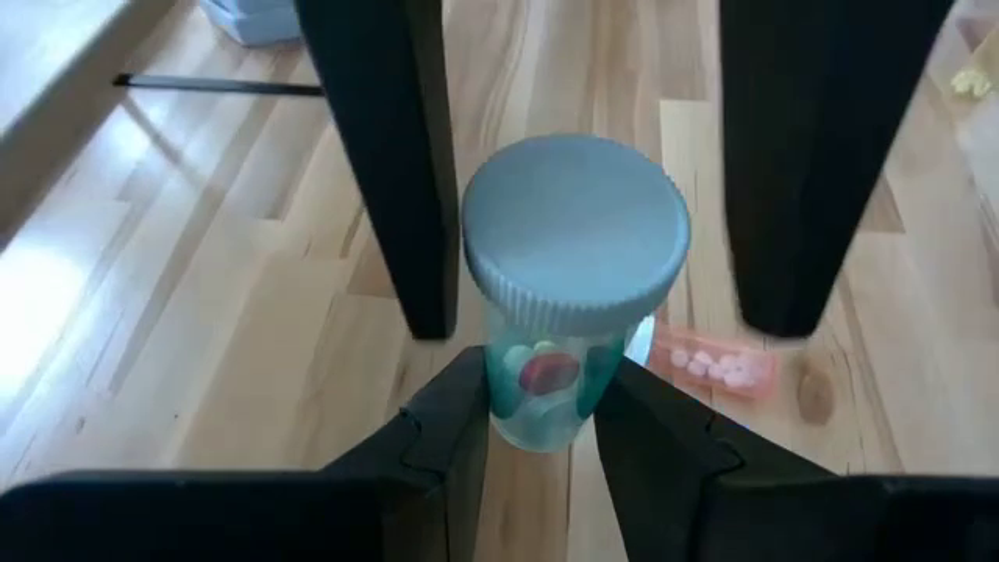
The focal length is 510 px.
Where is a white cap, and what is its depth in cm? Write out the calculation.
Location: (573, 209)
Edges: (464, 234), (689, 234)
Apparent span = 689 - 464 = 225 px
Physical span ~ 2.9 cm
Depth = focal length * physical span / apparent span = 510 * 2.9 / 225 = 6.6 cm
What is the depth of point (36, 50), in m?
0.14
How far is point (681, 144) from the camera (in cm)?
31.7
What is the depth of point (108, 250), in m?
0.29
